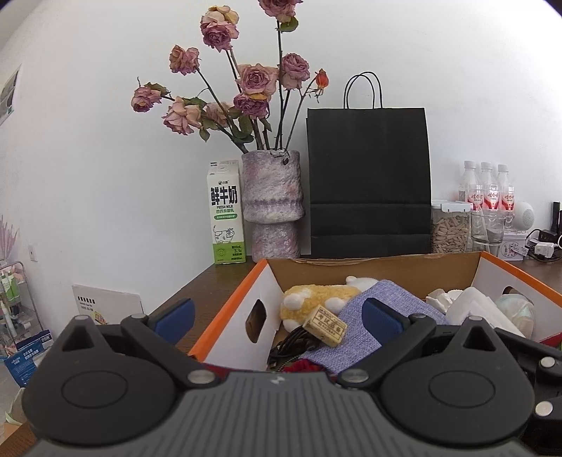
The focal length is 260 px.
[request] Please compare the spot at pixel (113,343) and the spot at pixel (386,395) and say which is nearer to the camera. Tell me briefly.
[reply] I'd say the spot at pixel (386,395).
[request] Please compare the spot at pixel (344,274) and the spot at pixel (255,186) and say which is nearer to the camera. Tell me briefly.
[reply] I'd say the spot at pixel (344,274).
[request] Please compare the spot at pixel (320,158) and the spot at pixel (184,41) and say which is nearer to the camera. Tell me briefly.
[reply] I'd say the spot at pixel (320,158).
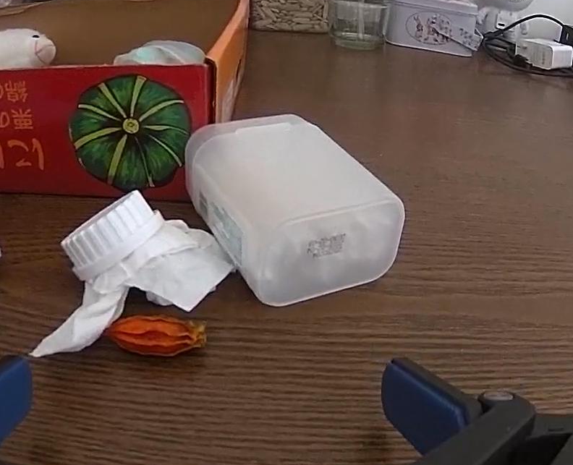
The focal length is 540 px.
[request] Please compare the spot at pixel (533,84) and the spot at pixel (166,35) and say which is nearer to the camera. Tell me briefly.
[reply] I'd say the spot at pixel (166,35).
[request] Please compare the spot at pixel (74,161) and the spot at pixel (278,415) and say which is nearer to the camera. Tell me briefly.
[reply] I'd say the spot at pixel (278,415).
[request] Please compare the spot at pixel (446,76) and the spot at pixel (50,121) and say which is nearer to the camera. Tell me briefly.
[reply] I'd say the spot at pixel (50,121).
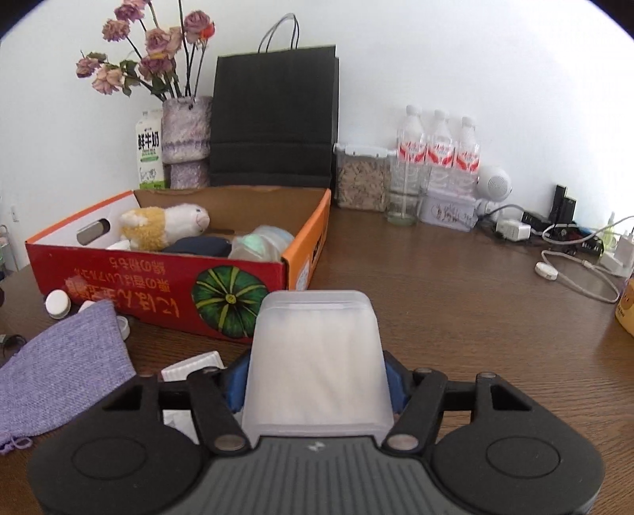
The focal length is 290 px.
[request] Please compare the spot at pixel (138,300) and the spot at pixel (335,256) and say which is nearer to the camera. Tell me briefly.
[reply] I'd say the spot at pixel (138,300).
[request] Please compare the spot at pixel (241,445) and the spot at pixel (435,227) and say which is nearer to the camera. Tell me briefly.
[reply] I'd say the spot at pixel (241,445).
[request] Please compare the spot at pixel (140,210) and the spot at pixel (373,141) and say which is nearer to the camera. Tell me briefly.
[reply] I'd say the spot at pixel (140,210).
